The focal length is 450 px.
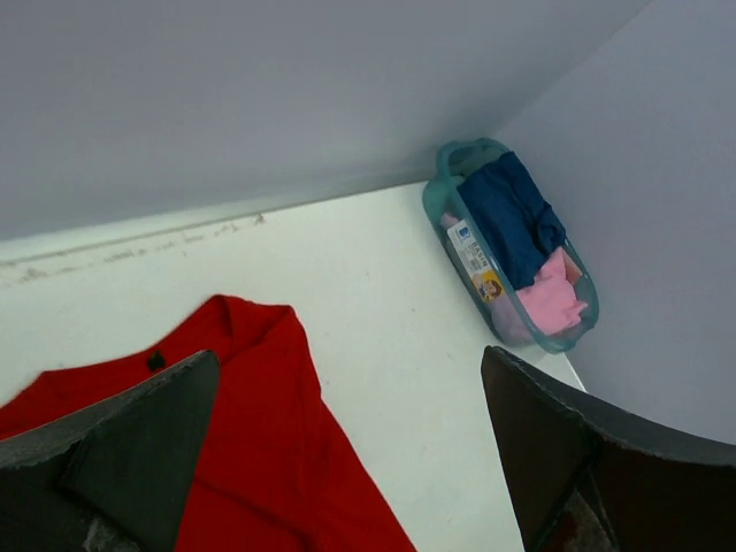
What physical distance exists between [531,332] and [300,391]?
13.56 inches

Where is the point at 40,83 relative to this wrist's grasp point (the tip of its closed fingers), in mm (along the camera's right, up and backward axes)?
(-179, 134, -100)

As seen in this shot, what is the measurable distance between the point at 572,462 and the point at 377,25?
0.358 m

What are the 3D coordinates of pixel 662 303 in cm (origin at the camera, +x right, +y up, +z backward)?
(46.8, -3.8, -72.2)

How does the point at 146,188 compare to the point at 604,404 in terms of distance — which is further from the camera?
the point at 146,188

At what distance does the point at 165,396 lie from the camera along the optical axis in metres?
0.107

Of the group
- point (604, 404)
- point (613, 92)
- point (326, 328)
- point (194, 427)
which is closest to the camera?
point (604, 404)

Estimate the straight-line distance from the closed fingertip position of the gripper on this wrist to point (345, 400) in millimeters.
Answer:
371

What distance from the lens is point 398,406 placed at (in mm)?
540

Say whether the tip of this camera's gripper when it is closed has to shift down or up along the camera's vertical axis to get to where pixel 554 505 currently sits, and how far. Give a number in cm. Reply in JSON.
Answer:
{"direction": "down", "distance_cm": 2.3}

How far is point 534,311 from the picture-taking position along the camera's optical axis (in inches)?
27.25

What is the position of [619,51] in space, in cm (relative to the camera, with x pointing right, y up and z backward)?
(37.0, 34.7, -67.3)

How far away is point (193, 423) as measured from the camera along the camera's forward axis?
124 millimetres

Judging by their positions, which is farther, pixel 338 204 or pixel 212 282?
pixel 338 204

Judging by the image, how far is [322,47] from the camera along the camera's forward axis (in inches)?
13.48

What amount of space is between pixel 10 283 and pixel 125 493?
0.372m

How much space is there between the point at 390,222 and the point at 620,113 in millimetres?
403

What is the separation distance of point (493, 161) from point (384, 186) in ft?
0.759

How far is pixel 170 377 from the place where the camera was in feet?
0.371

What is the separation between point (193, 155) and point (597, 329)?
0.722 metres

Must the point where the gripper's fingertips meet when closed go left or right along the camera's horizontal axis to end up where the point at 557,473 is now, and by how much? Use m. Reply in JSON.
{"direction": "right", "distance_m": 0.045}

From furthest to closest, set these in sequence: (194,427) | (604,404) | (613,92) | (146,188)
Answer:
(613,92) → (146,188) → (194,427) → (604,404)

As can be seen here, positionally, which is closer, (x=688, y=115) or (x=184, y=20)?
(x=184, y=20)

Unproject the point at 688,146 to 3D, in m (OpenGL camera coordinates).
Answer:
(0.457, 0.195, -0.648)

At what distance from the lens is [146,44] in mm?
259

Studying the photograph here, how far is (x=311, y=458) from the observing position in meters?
0.448

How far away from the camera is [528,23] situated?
48.0cm
